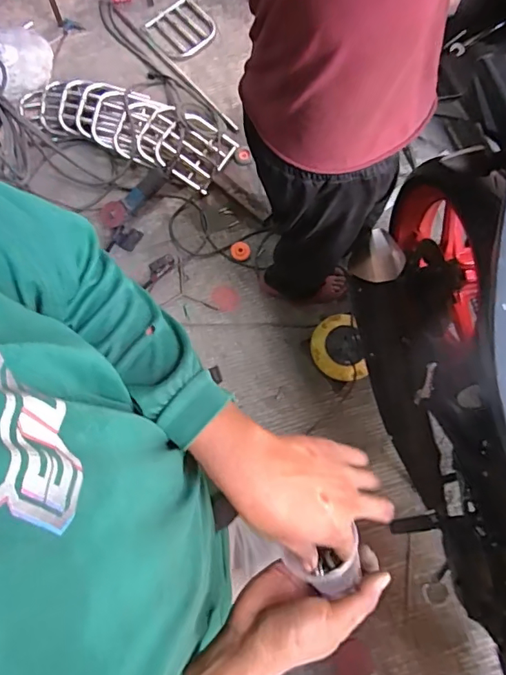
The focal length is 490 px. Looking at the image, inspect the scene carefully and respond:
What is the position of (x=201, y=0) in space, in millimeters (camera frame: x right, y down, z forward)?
(-211, -1377, 1899)

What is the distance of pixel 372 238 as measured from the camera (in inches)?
43.98

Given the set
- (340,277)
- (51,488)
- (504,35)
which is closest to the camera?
(51,488)

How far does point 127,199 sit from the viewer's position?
169.1cm

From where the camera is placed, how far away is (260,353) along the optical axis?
1584 mm

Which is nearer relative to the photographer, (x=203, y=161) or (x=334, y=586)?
(x=334, y=586)

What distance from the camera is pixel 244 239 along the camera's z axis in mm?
1660

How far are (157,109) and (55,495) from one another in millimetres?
1768

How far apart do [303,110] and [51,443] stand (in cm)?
57.1

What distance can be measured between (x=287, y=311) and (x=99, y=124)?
97.4 cm

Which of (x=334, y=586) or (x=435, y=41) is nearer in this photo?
(x=334, y=586)

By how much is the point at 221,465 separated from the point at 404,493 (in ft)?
4.017

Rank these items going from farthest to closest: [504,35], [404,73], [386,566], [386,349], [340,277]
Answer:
[340,277]
[386,566]
[386,349]
[504,35]
[404,73]

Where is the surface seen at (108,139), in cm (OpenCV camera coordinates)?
(-53.2, -72.6, 172.7)

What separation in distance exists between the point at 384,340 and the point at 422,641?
0.821 metres

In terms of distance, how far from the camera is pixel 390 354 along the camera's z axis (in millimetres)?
1170

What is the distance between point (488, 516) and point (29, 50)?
2.172 metres

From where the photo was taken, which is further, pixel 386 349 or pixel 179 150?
pixel 179 150

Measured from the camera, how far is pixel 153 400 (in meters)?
0.385

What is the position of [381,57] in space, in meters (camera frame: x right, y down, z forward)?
(0.148, -0.321, 0.549)

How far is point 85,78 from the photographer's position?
1.790 metres

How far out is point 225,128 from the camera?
1.751 m

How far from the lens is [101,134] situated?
172.3 cm
